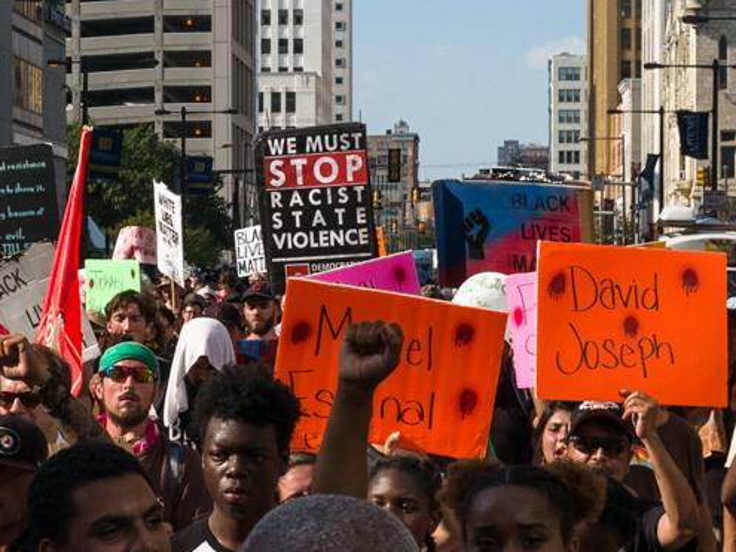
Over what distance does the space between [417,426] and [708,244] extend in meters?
22.6

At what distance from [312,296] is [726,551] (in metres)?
1.84

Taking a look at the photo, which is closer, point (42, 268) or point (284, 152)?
point (42, 268)

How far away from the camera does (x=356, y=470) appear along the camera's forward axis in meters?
5.35

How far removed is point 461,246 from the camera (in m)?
14.3

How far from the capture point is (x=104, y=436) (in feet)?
25.2

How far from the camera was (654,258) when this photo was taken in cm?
873

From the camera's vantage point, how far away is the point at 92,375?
37.5ft

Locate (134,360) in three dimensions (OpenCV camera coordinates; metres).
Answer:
(-0.77, 0.28, 8.02)

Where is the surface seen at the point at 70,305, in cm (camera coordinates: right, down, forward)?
(-137, 14, 1123)

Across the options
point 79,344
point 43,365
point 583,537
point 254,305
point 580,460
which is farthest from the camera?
point 254,305

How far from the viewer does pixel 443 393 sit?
7.33m

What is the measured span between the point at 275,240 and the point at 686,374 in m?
7.60

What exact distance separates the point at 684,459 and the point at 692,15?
65.4 m

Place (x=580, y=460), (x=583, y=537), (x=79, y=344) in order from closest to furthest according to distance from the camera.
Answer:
(x=583, y=537) < (x=580, y=460) < (x=79, y=344)

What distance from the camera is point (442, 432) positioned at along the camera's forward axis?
24.0 ft

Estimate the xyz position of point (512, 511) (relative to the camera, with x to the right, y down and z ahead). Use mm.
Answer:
(285, 468, 4901)

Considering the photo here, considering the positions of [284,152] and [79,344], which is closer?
[79,344]

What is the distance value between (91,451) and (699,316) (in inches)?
162

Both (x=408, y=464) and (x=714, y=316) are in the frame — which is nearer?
(x=408, y=464)

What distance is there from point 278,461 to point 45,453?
58cm

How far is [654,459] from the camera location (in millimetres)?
6350

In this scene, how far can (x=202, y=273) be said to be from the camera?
224 ft
